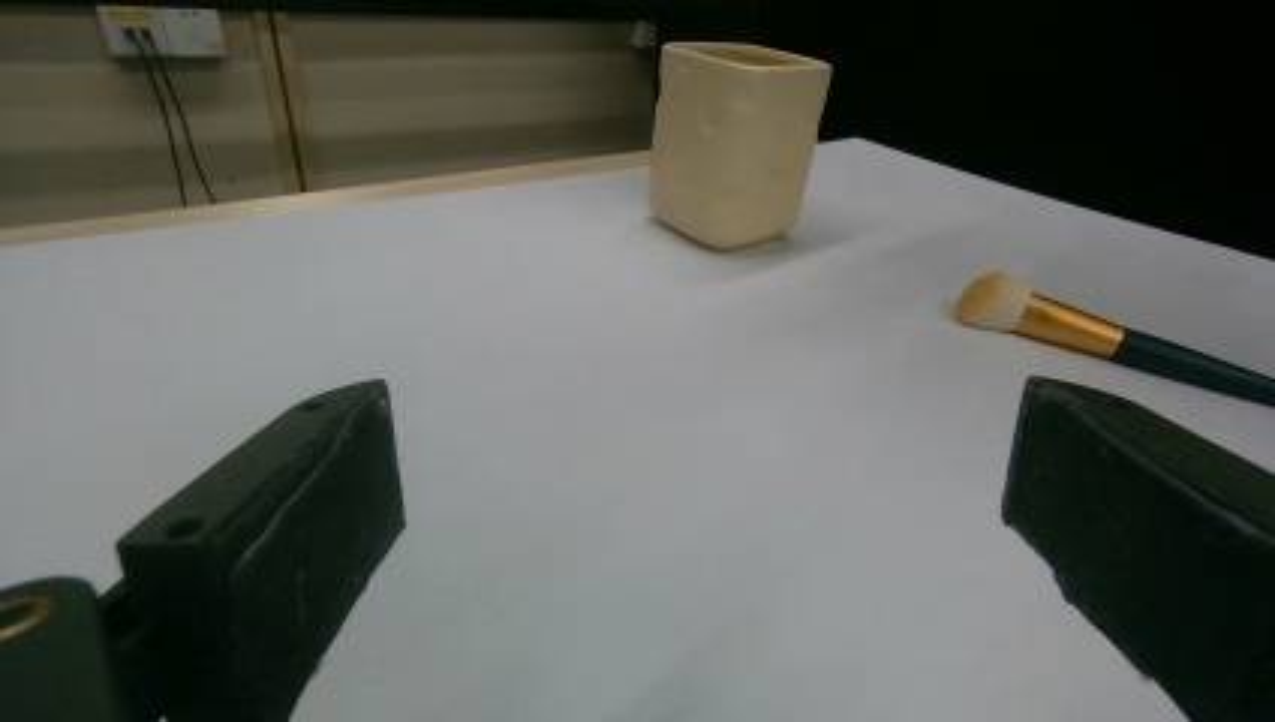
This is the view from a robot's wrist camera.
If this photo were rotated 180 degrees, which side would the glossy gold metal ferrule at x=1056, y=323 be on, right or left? left
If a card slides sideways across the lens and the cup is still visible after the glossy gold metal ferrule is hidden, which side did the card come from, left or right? right
